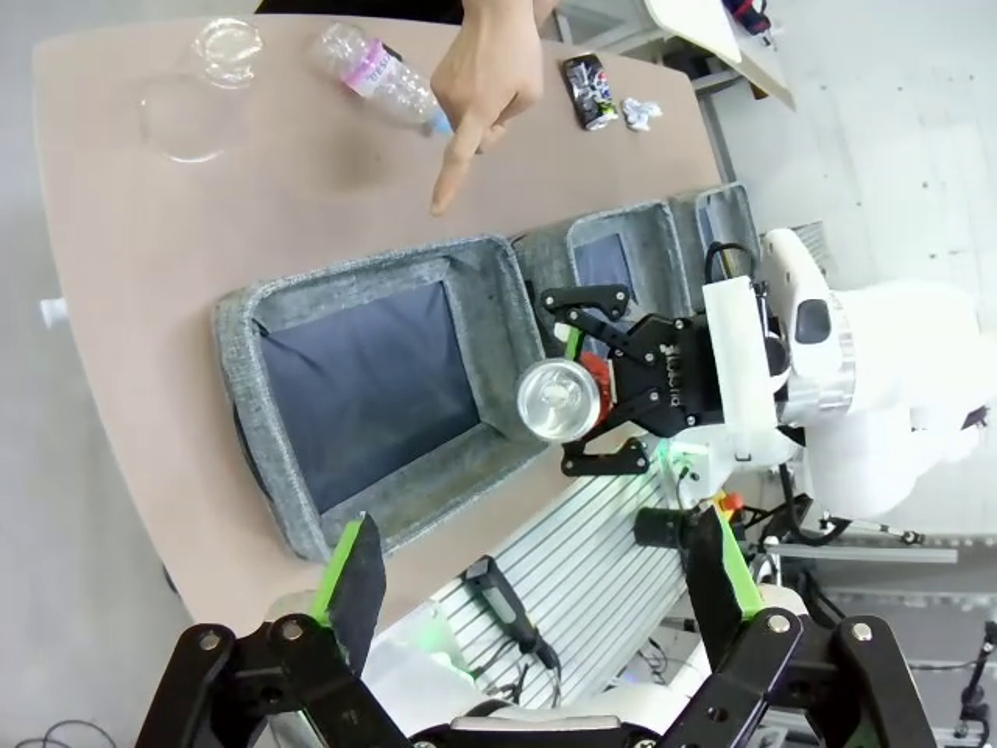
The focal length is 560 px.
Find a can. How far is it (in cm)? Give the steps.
Position in the image: (556, 399)
Endpoints: (551, 359), (565, 441)
Size in the image = √((565 - 551)² + (441 - 359)²) = 83 px
Real size ≈ 4.9 cm
Distance from the camera = focal length × real size / size in the image = 560 × 4.9 / 83 = 33.1 cm
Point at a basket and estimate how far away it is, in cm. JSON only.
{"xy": [242, 334], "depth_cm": 34.2}
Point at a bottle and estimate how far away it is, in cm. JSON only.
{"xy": [376, 70], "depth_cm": 46.7}
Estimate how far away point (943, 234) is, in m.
2.655
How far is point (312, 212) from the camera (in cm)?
47.0
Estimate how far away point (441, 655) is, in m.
0.697
